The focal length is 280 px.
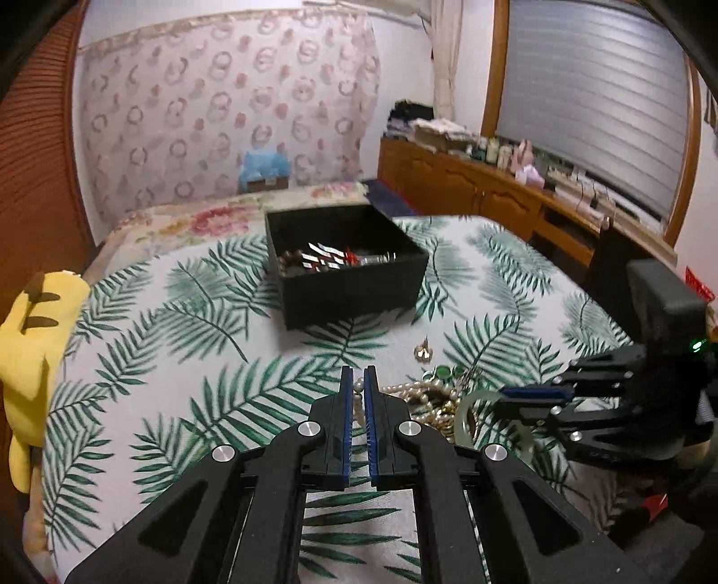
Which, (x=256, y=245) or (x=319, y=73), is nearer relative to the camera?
(x=256, y=245)

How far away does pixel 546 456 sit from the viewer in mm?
148

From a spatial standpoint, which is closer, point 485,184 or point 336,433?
point 336,433

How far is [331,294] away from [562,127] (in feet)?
6.218

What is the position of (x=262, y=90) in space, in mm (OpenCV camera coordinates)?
(-680, -1517, 1420)

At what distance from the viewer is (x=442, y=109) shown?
66.38 inches

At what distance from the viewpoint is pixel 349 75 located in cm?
155.1

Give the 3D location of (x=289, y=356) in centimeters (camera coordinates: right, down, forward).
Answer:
(-5.3, 3.9, 20.7)

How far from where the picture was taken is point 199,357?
194mm

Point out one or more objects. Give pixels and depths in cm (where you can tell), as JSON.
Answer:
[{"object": "bangle", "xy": [463, 412]}, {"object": "black open box", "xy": [346, 265]}, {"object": "wooden cabinet", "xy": [494, 189], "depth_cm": 127.9}, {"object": "bed", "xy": [225, 216], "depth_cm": 105.8}, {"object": "pearl necklace", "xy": [358, 386]}, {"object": "yellow plush toy", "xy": [32, 342]}]

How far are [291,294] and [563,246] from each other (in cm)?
131.0

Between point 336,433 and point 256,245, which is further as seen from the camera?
point 256,245

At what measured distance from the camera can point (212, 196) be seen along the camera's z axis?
5.732 feet

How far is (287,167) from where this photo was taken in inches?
71.51

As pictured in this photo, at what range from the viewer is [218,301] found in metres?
0.246

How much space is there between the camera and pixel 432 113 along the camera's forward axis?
176.7 cm

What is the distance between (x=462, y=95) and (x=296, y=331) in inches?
91.17

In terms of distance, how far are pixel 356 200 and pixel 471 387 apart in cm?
123.5
